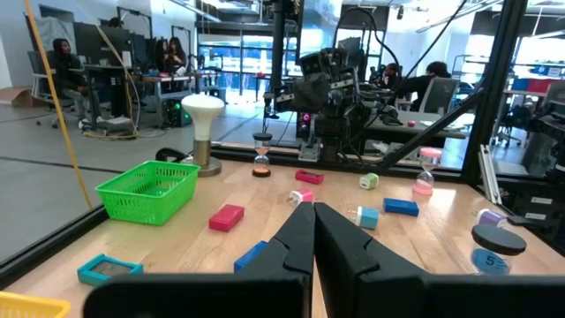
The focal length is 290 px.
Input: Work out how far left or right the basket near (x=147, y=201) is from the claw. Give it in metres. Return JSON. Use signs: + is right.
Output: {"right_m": -0.214}
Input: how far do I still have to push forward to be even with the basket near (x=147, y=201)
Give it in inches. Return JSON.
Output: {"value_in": 11.0}
